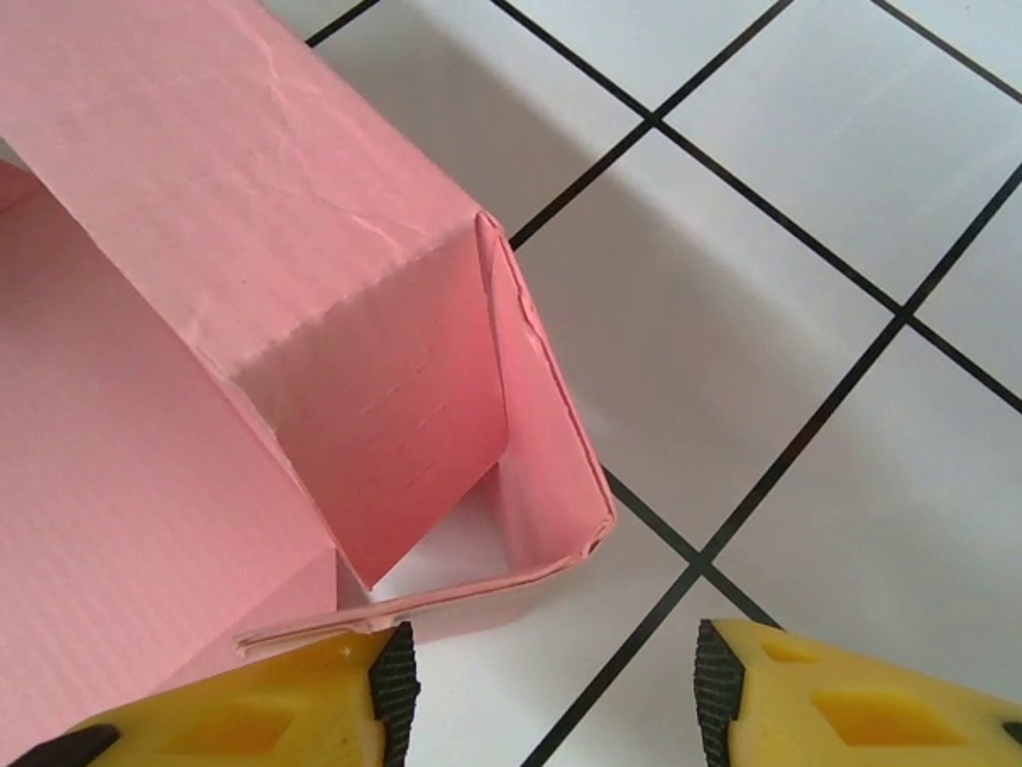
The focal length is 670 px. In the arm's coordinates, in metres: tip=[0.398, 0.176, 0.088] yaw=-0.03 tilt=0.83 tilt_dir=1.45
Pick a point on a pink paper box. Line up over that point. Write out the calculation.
Pink paper box: at (276, 356)
Going straight down, the gripper lands at: (527, 664)
Gap right in the picture: about -0.032 m
Gap up in the picture: about 0.031 m
Picture right, in the arm's axes = (cos(yaw), sin(yaw)) = (cos(-0.03), sin(-0.03)) = (1.000, -0.030)
Picture up, in the arm's axes = (-sin(yaw), cos(yaw)) = (0.030, 1.000)
Move = gap right * picture right + gap up * picture up = -0.032 * (1.000, -0.030) + 0.031 * (0.030, 1.000) = (-0.031, 0.032) m
Target = tip + move = (0.398, 0.176) + (-0.031, 0.032) = (0.367, 0.208) m
Distance to move = sqrt((-0.031)^2 + 0.032^2) = 0.045 m
Lined up to begin with (within 0.02 m)? 0.045 >= 0.02, so no
